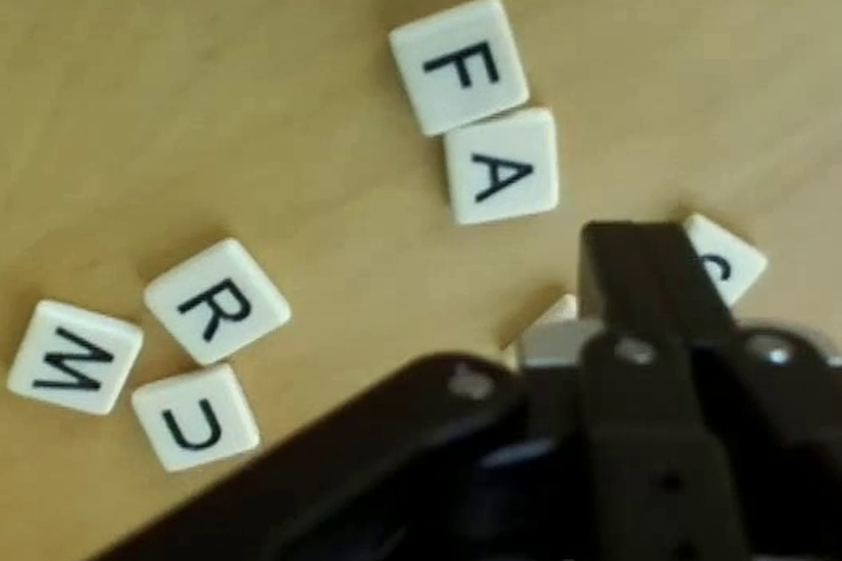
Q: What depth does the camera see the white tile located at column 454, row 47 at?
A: Approx. 0.185 metres
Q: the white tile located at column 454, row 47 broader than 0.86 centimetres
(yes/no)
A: Yes
